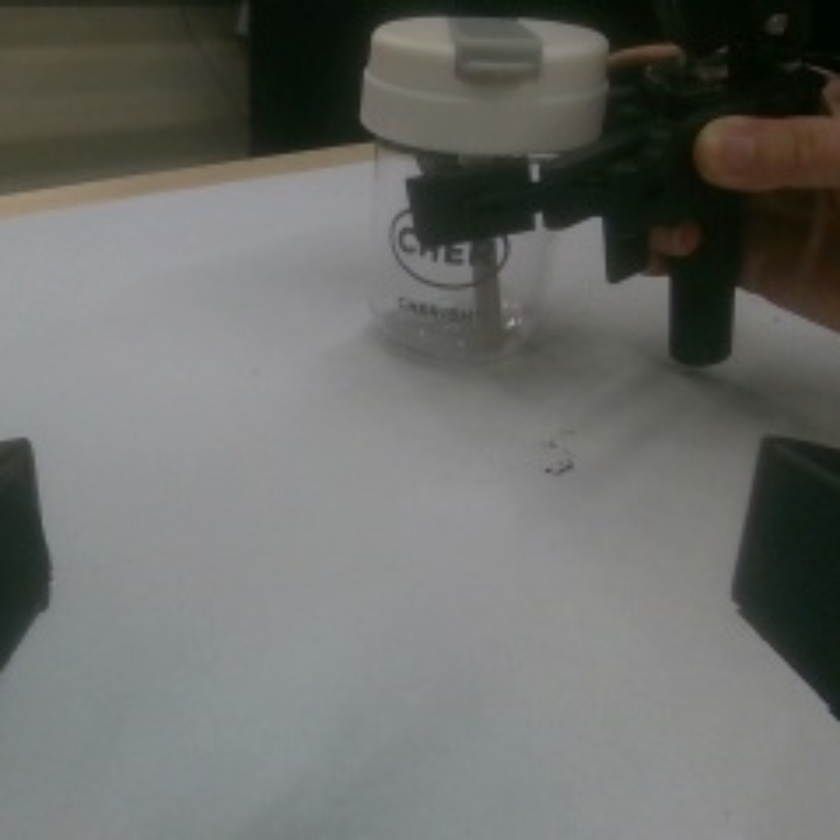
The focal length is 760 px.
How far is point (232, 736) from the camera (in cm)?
16.2
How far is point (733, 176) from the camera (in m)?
0.22
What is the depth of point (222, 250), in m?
0.39
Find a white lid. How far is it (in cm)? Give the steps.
Pixel: (481, 85)
Edge pixels: (365, 85), (607, 85)
Apparent size = 607 − 365 = 242 px
True size ≈ 7.9 cm
Depth = focal length × true size ÷ apparent size = 760 × 7.9 ÷ 242 = 24.8 cm
